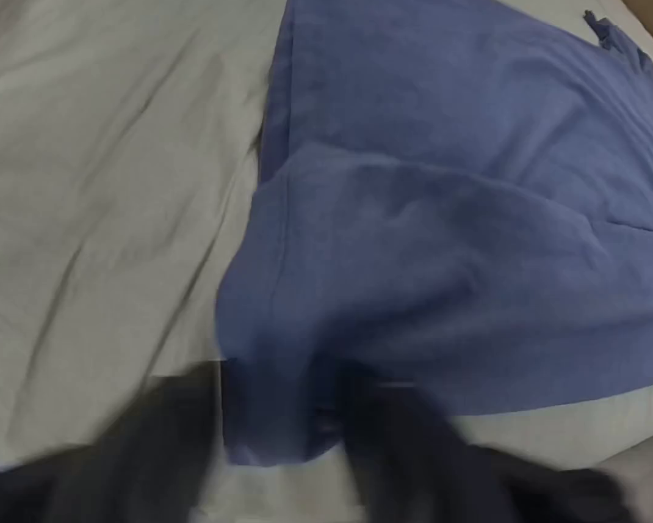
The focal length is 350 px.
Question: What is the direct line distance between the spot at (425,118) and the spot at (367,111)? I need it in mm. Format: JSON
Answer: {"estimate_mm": 39}

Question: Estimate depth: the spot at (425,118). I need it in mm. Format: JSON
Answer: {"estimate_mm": 205}

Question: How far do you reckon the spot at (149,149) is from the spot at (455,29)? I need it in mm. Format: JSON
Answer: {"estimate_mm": 282}

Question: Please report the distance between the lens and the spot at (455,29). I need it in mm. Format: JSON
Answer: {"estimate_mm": 258}

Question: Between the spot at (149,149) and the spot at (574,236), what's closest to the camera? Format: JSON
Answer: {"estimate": "spot at (149,149)"}

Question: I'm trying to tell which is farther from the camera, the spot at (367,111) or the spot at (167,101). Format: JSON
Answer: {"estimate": "spot at (367,111)"}

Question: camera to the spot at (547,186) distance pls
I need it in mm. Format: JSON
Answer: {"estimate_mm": 208}

